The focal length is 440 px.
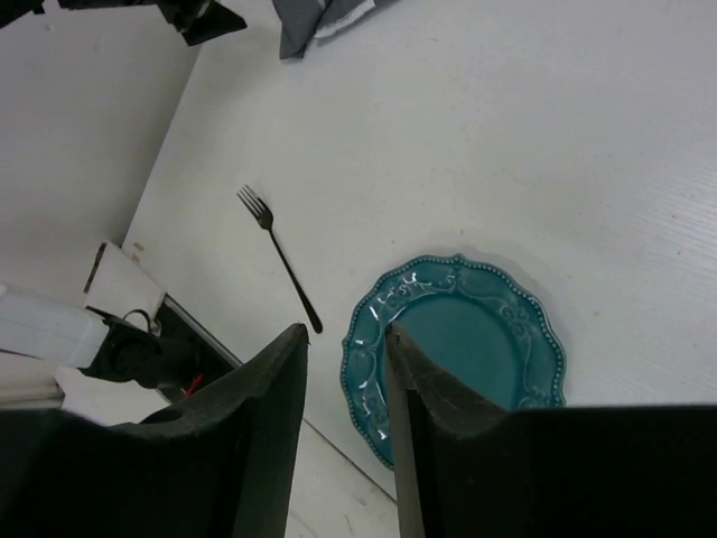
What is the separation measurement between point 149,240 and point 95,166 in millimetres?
138

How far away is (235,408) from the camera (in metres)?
0.077

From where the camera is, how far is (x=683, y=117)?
12.78 inches

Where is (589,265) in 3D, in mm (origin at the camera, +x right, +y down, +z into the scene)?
(181, -6, 348)

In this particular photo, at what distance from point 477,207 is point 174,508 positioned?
38.2 cm

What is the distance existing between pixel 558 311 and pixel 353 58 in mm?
356

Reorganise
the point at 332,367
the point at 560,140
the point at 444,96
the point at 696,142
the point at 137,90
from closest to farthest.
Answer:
the point at 696,142 → the point at 560,140 → the point at 444,96 → the point at 332,367 → the point at 137,90

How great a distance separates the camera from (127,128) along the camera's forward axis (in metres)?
0.683

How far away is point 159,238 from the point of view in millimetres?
675

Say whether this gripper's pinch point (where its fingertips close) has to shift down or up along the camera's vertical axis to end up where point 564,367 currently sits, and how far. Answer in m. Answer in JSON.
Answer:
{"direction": "down", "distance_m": 0.053}

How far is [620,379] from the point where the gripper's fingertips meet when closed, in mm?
273

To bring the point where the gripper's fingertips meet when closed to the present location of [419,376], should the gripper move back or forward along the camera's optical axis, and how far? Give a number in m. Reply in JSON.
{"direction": "back", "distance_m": 0.054}

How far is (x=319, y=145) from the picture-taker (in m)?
0.518

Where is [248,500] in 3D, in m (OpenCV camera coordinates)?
(-0.019, 0.039, 0.076)

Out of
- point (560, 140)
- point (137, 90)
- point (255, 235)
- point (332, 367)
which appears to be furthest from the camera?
point (137, 90)

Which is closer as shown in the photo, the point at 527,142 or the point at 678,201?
the point at 678,201

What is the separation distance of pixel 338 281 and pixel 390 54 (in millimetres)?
253

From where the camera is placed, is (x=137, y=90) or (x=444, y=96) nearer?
(x=444, y=96)

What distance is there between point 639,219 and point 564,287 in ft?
0.244

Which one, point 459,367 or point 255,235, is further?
point 255,235

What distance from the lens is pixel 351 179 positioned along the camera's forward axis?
48.7 centimetres

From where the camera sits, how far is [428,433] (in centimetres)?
6.3

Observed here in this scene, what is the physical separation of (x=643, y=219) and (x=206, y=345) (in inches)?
19.75

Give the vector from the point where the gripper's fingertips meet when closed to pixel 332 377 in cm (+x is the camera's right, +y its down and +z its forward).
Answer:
(-2.5, 9.2, 32.2)

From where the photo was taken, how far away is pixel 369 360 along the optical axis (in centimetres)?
43.2

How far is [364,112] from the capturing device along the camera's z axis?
0.486 metres

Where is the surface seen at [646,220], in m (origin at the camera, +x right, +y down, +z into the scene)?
(0.216, -0.039, 0.331)
